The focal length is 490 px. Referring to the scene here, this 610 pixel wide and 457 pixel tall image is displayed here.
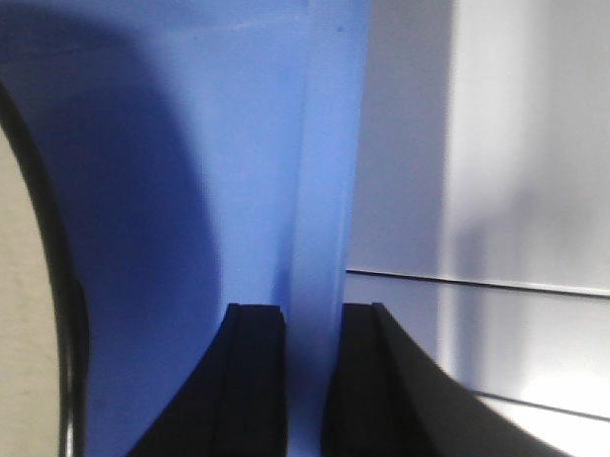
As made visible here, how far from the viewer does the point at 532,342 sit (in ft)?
0.647

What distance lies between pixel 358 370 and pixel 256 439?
0.023 metres

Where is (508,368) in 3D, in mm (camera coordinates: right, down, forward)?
(82, 57, 201)

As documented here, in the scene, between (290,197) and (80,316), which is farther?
(290,197)

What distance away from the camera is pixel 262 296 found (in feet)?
0.615

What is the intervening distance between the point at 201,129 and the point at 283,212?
5.2cm

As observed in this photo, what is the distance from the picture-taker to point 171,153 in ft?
0.671

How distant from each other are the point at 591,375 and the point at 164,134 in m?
0.193

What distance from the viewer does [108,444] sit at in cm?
17.7

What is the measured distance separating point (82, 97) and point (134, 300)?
9.2cm

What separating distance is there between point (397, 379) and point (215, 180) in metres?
0.139

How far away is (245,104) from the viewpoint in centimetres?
19.0

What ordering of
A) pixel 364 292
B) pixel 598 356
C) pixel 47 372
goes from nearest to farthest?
pixel 47 372 → pixel 598 356 → pixel 364 292

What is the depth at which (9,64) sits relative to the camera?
221 millimetres

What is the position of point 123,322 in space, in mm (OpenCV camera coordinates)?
(-72, 37, 197)

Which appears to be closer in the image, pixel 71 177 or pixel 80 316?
pixel 80 316

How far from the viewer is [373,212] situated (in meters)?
0.226

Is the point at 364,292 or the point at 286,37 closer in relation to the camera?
the point at 286,37

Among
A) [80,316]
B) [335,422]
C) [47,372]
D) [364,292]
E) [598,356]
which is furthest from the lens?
[364,292]

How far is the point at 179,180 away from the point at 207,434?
0.500 ft

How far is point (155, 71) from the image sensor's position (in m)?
0.207

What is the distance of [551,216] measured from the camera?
19.8 cm

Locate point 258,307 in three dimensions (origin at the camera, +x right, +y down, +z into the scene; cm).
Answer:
(-1.0, 1.7, 10.4)
